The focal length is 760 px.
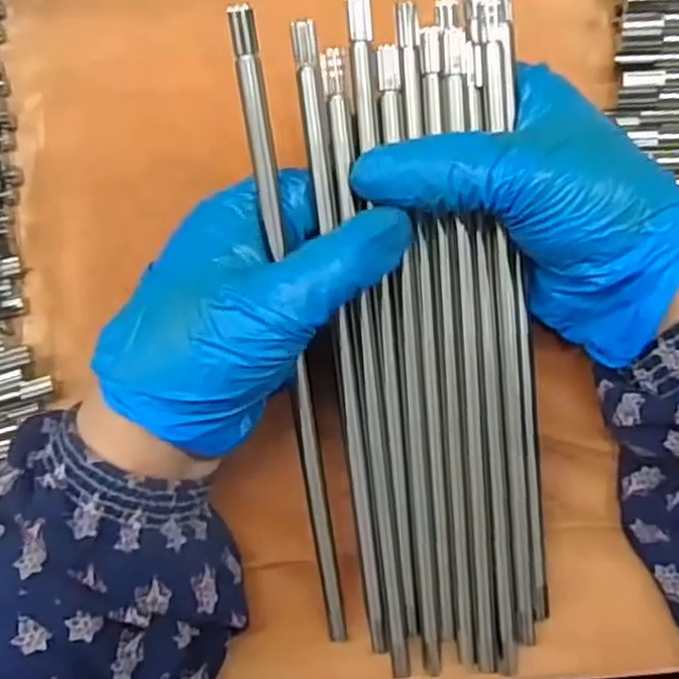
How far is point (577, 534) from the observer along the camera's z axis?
0.997ft

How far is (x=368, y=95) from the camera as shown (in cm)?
25.0

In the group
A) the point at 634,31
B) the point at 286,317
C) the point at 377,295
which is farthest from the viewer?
the point at 634,31

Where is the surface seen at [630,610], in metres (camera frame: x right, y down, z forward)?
(0.116, 0.109, 0.303)

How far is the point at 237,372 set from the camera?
0.761ft

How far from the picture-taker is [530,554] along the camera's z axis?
29.3 centimetres

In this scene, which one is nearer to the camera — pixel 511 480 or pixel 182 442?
pixel 182 442

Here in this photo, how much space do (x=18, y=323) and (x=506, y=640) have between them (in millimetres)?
243

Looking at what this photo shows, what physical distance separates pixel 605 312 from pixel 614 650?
0.470 ft

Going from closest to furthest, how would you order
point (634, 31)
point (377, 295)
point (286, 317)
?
point (286, 317) → point (377, 295) → point (634, 31)

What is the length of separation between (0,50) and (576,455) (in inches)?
11.80

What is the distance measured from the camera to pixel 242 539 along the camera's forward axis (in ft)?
1.025

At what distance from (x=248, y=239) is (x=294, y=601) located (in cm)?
15.7

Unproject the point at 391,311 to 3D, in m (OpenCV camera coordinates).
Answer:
(0.019, -0.010, 0.269)

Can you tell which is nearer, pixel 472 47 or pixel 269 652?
pixel 472 47

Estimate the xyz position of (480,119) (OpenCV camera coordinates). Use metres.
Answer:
(0.047, -0.073, 0.252)

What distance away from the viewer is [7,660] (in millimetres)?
252

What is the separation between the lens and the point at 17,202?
13.04 inches

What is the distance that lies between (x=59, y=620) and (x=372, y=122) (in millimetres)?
191

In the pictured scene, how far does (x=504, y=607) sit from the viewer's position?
29.5 cm

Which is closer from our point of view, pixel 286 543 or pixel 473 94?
pixel 473 94

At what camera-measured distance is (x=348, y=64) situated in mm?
247

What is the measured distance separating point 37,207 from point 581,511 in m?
0.259
